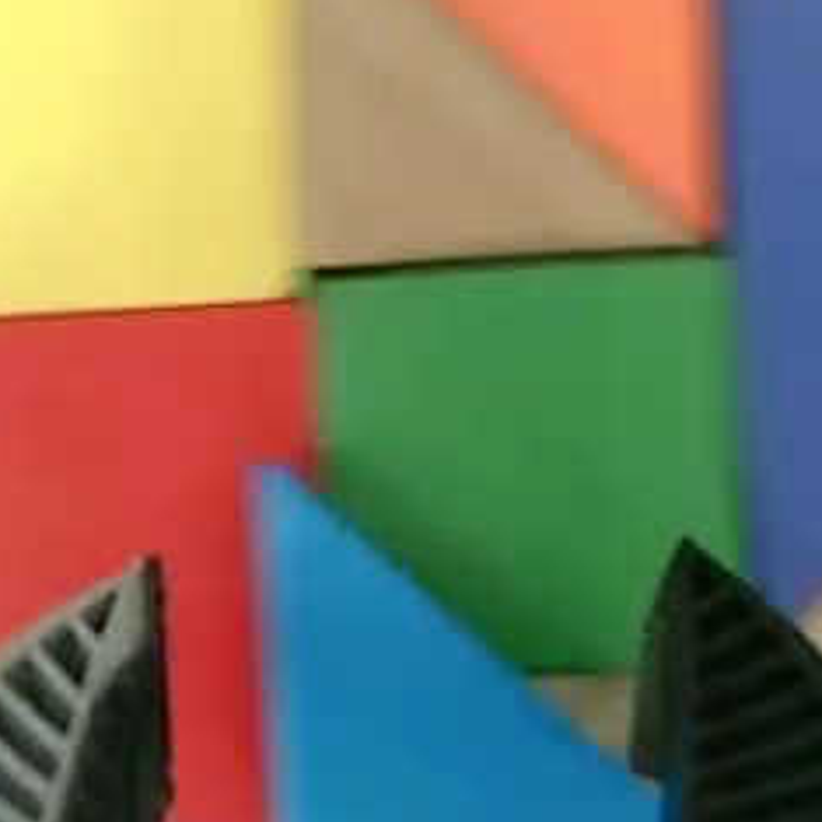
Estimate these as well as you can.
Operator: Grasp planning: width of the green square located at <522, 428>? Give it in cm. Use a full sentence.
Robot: The physical width of the green square located at <522, 428> comes out to 3 cm.
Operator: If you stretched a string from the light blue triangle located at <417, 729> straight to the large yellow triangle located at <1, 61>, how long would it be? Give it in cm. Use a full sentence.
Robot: Going straight from the light blue triangle located at <417, 729> to the large yellow triangle located at <1, 61> covers 6 cm.
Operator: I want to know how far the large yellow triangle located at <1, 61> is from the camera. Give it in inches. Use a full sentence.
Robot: From the viewpoint of this photo, the large yellow triangle located at <1, 61> is 5 in away.
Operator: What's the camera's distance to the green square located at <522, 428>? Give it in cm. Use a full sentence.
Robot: The camera sees the green square located at <522, 428> at a depth of 13 cm.
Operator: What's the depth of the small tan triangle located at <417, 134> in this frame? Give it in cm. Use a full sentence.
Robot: The small tan triangle located at <417, 134> sits 13 cm from the camera.
